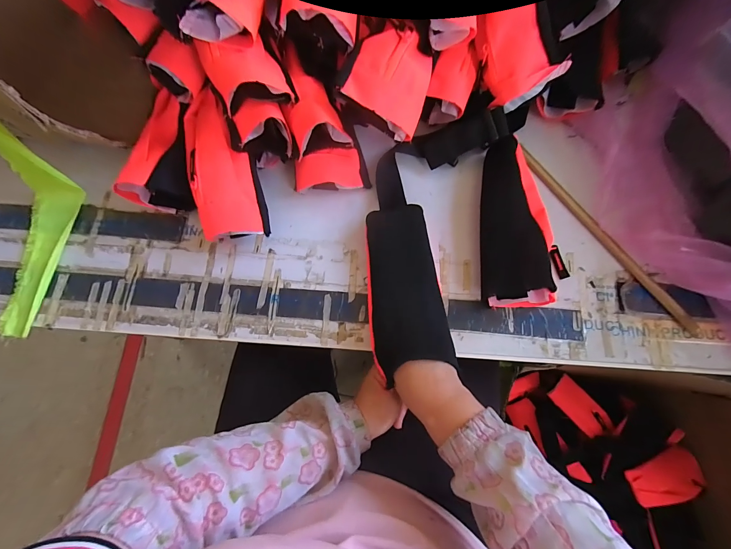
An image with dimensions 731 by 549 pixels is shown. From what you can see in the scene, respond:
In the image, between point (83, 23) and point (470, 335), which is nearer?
point (470, 335)

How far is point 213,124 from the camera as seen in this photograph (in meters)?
0.422

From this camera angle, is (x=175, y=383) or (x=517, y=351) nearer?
(x=517, y=351)

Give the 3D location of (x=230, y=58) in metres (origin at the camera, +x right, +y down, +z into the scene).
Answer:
(-0.147, -0.235, 0.350)

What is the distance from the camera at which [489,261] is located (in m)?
0.410

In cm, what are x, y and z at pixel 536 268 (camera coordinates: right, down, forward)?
(20.2, -0.8, 37.8)

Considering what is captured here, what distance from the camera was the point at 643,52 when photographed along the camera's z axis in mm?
478

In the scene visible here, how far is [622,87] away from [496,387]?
1.615 feet

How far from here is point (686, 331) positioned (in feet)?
1.314

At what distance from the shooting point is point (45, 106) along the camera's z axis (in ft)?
1.839

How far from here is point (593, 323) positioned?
408 mm

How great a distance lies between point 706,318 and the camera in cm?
40.4

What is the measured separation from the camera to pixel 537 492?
251 millimetres

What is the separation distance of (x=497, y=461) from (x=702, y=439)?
0.900 metres

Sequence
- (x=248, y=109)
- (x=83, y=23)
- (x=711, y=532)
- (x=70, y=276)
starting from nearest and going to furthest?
(x=248, y=109), (x=70, y=276), (x=83, y=23), (x=711, y=532)

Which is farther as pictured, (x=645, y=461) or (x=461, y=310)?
(x=645, y=461)

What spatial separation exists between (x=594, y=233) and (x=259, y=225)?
449 mm

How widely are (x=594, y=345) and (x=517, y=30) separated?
0.396 meters

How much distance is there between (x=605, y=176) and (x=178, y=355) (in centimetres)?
127.1

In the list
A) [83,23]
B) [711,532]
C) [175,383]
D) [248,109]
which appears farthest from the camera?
[175,383]

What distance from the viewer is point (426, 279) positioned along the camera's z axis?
1.346 ft

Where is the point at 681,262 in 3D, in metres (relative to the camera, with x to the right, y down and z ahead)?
(0.377, -0.014, 0.383)

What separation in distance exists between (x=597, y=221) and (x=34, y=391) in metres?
1.714
